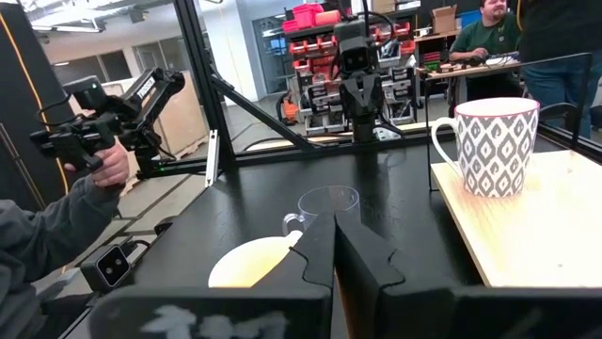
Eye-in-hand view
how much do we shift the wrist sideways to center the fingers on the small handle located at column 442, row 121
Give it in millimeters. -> right: 145 mm
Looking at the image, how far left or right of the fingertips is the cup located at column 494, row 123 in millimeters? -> right: 170 mm
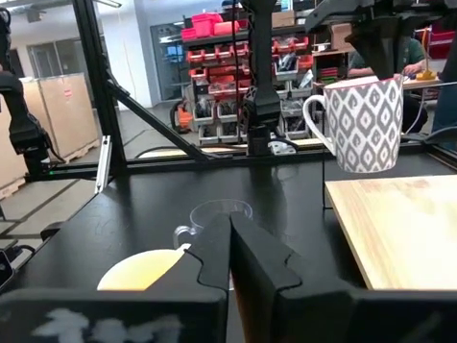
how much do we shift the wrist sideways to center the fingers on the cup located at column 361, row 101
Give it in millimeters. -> right: 163 mm
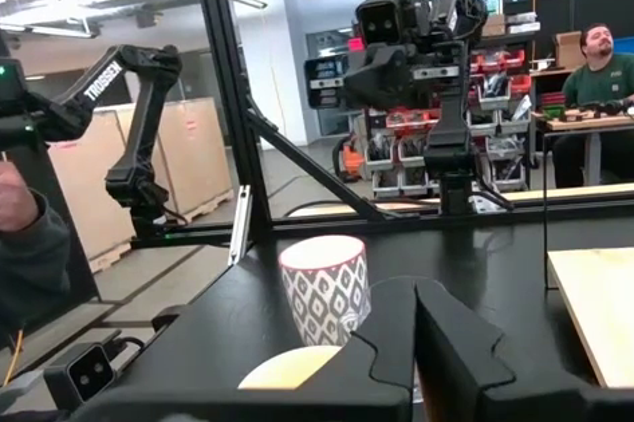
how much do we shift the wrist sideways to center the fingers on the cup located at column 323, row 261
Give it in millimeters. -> left: 45 mm
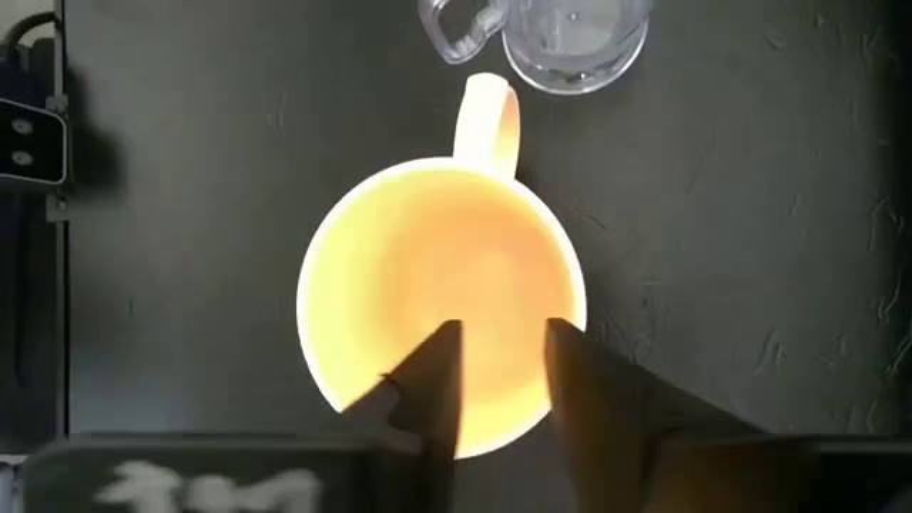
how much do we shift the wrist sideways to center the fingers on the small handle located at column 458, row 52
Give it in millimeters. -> left: 12 mm
